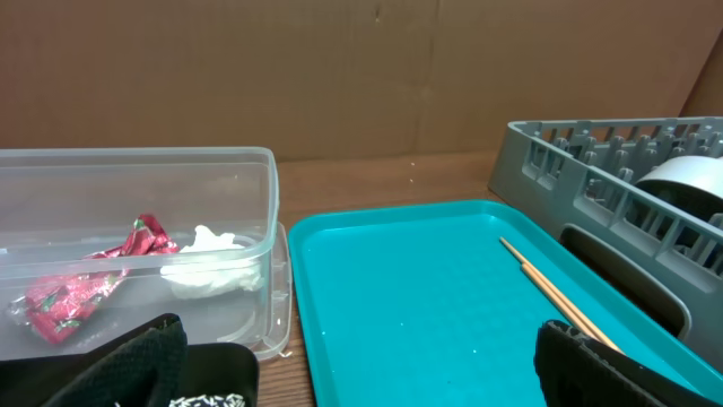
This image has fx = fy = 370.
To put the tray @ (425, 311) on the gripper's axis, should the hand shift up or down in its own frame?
Down
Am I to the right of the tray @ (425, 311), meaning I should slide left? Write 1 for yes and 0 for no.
0
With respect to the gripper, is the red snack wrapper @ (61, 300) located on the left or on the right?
Left
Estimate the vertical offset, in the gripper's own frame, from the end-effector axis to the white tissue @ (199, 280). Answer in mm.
Down: 85 mm
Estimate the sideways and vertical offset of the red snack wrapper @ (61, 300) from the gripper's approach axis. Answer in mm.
Left: 215 mm / down: 104 mm
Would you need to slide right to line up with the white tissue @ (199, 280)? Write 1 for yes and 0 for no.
0
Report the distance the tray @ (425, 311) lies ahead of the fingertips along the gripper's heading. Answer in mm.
Around 189 mm
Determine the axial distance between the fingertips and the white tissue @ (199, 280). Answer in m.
Around 0.13 m
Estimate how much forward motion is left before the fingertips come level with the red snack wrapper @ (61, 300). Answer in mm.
Around 132 mm
